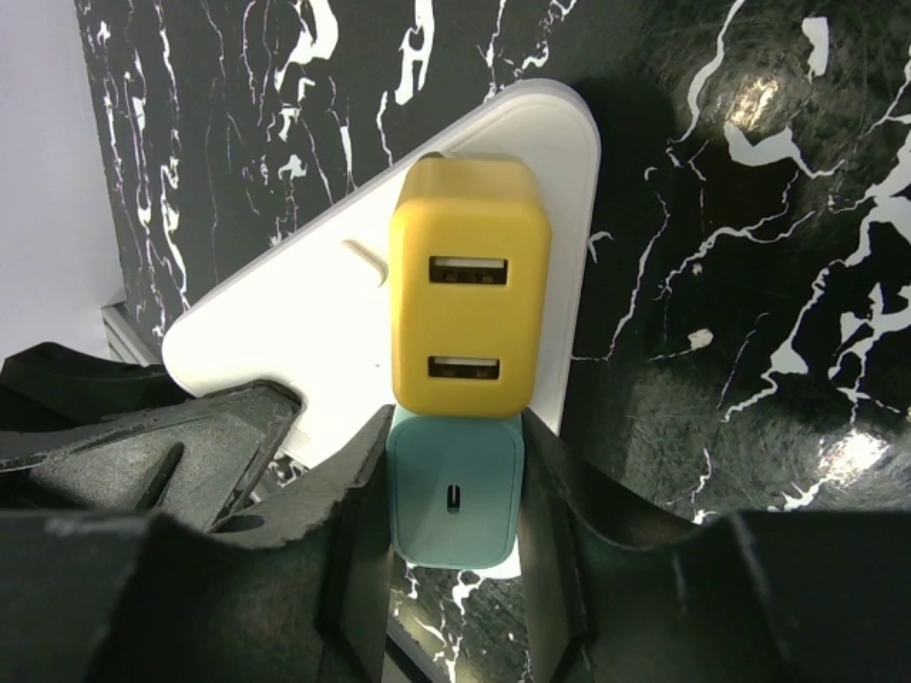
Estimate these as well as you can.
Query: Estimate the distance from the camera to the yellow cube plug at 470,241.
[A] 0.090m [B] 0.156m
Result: [A]
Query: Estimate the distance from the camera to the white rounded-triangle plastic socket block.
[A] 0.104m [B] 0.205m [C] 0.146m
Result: [C]
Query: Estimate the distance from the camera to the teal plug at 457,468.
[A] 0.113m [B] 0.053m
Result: [A]
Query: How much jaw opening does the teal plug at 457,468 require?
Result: 0.027m
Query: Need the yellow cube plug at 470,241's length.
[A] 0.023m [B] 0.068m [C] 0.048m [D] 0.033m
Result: [C]
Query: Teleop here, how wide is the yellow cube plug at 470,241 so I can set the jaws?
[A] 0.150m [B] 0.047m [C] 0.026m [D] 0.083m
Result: [C]
